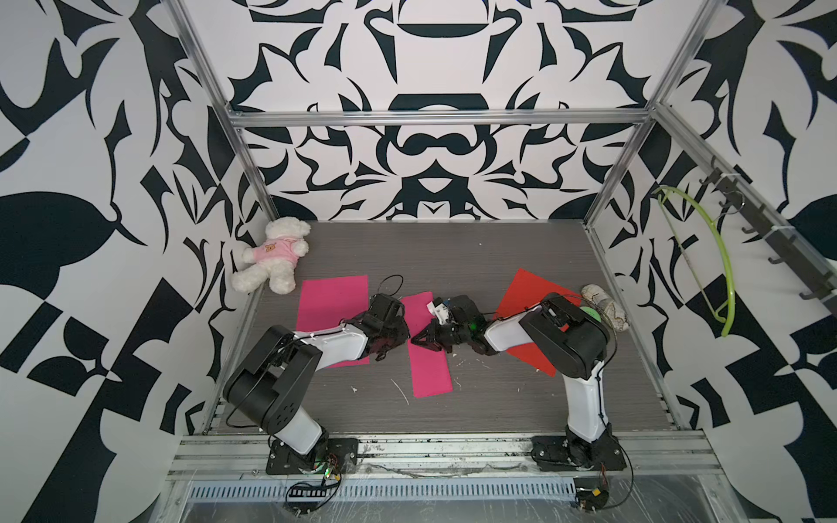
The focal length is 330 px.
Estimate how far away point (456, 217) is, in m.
1.263
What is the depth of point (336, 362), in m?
0.596
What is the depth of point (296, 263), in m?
1.068
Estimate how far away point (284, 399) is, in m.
0.447
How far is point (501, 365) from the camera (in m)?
0.895
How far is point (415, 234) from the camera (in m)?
1.261
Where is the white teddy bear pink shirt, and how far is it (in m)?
(275, 261), 1.015 m
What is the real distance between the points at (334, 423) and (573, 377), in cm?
58.0
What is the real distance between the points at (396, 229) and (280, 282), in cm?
47.6
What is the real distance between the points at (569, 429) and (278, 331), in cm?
59.4
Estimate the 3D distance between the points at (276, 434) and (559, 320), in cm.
49.6
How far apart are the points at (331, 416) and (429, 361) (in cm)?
27.8
